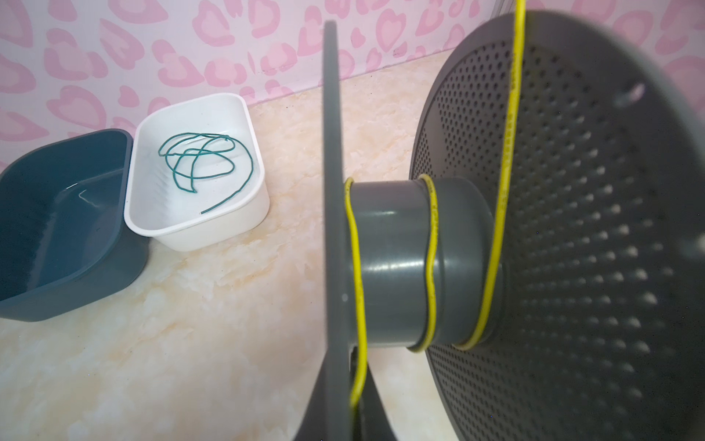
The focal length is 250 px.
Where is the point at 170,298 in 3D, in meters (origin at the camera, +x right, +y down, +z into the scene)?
(-0.205, 0.087, 0.294)

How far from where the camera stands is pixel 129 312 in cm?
28.8

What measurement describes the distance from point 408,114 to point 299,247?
31.6 cm

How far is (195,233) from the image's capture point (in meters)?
0.290

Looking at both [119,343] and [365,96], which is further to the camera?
[365,96]

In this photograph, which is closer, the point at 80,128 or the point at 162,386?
the point at 162,386

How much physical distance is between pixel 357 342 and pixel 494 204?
0.226 feet

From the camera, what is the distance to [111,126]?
0.468 m

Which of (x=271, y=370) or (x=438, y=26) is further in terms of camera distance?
(x=438, y=26)

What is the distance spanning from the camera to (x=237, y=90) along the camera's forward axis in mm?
509

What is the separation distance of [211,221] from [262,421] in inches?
7.75

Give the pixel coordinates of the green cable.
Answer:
(202,160)

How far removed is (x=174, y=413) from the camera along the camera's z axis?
0.768 ft

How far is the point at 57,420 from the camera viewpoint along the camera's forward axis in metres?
0.235

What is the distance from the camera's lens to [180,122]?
413 millimetres

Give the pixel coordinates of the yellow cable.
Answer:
(430,248)

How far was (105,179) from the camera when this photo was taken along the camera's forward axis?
0.403 m

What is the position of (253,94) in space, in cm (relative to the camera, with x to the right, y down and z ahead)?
(-19.1, -25.1, 52.7)

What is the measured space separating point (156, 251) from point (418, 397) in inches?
13.92
